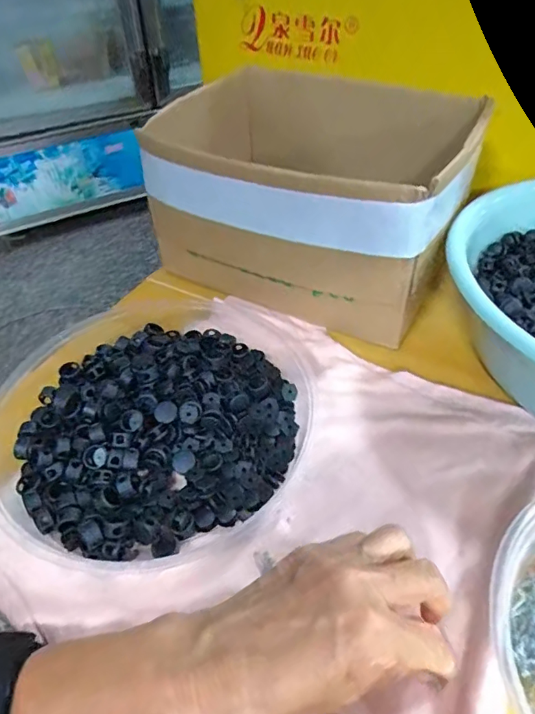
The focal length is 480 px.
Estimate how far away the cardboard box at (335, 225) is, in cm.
47.7
